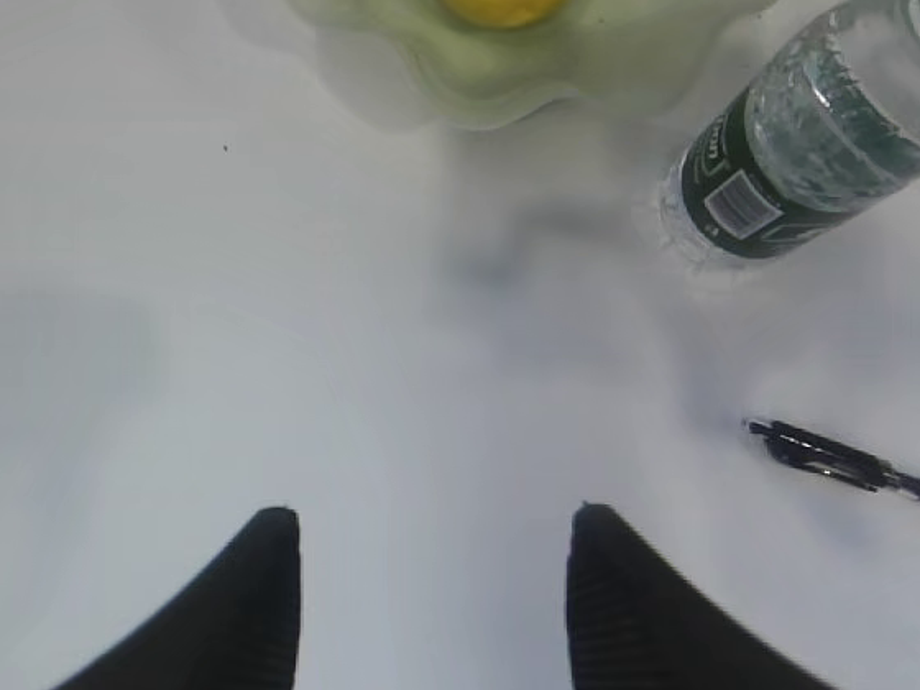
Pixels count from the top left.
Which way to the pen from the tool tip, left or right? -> It's right for the pen.
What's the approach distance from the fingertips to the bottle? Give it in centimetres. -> Still 14.7 cm.
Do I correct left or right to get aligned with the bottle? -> I'm going with right.
